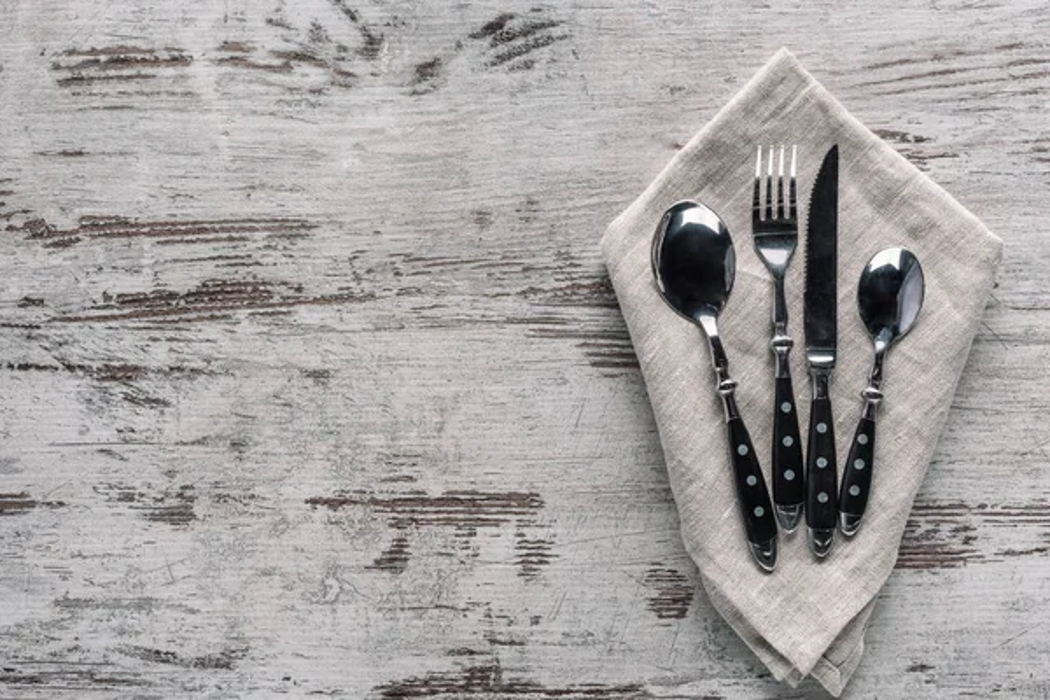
Depth reading at the knife at 823,350? Round it.
Answer: About 89 cm
How far do you reckon the spoon handle at 744,461 is from the linen napkin at 912,385? Round it.
Answer: About 10 cm
How far does the spoon handle at 744,461 lie from the point of view of this shot? Round it.
Answer: About 89 cm
